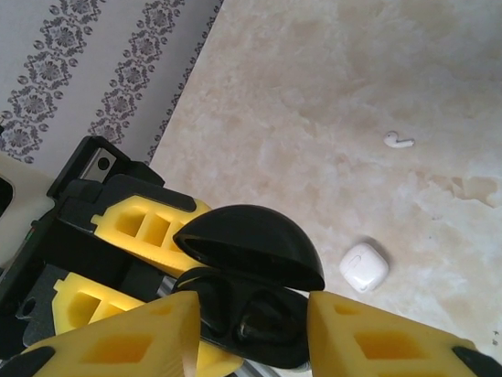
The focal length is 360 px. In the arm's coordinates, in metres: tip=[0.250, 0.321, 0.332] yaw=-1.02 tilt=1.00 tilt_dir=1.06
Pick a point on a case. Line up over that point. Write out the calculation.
Case: pixel (265, 316)
Going straight down, the gripper lands at: (262, 309)
Offset right in the image ≈ 0.000 m
Offset up in the image ≈ -0.001 m
Image right, in the arm's axes = (cos(yaw), sin(yaw)) = (cos(-1.02), sin(-1.02)) = (0.523, -0.852)
Image up, in the arm's axes = (-sin(yaw), cos(yaw)) = (0.852, 0.523)
Move = offset right × image right + offset up × image up = 0.000 × (0.523, -0.852) + (-0.001) × (0.852, 0.523) = (-0.001, -0.001) m
Goal = tip + move = (0.250, 0.321) + (-0.001, -0.001) = (0.249, 0.320) m
Distance to move = √((-0.001)² + (-0.001)²) = 0.001 m
Lined up before the move (within 0.02 m)? 0.001 < 0.02, so yes
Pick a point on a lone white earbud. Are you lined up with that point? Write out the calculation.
Lone white earbud: pixel (396, 143)
Going straight down, the gripper lands at: (262, 309)
Offset right in the image ≈ -0.031 m, ignoring height (the point only appears right of the landing spot because of the viewpoint)
Offset up in the image ≈ 0.179 m
Image right, in the arm's axes = (cos(yaw), sin(yaw)) = (cos(-1.02), sin(-1.02)) = (0.523, -0.852)
Image up, in the arm's axes = (-sin(yaw), cos(yaw)) = (0.852, 0.523)
Move = offset right × image right + offset up × image up = -0.031 × (0.523, -0.852) + 0.179 × (0.852, 0.523) = (0.136, 0.120) m
Goal = tip + move = (0.250, 0.321) + (0.136, 0.120) = (0.386, 0.441) m
Distance to move = √(0.136² + 0.120²) = 0.181 m
Lined up (within 0.02 m)? 0.181 ≥ 0.02, so no
